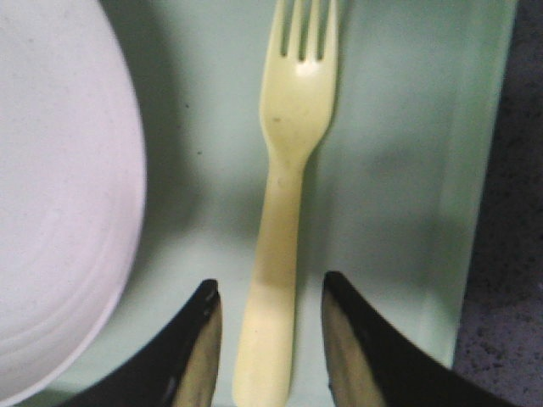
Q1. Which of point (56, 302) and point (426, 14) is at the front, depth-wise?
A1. Point (426, 14)

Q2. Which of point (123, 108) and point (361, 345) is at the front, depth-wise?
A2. Point (361, 345)

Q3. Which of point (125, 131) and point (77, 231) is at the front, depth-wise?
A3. Point (125, 131)

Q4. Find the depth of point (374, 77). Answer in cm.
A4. 14.4 cm

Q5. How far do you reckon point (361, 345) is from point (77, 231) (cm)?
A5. 12.0 cm

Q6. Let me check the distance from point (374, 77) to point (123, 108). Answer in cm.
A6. 8.4 cm

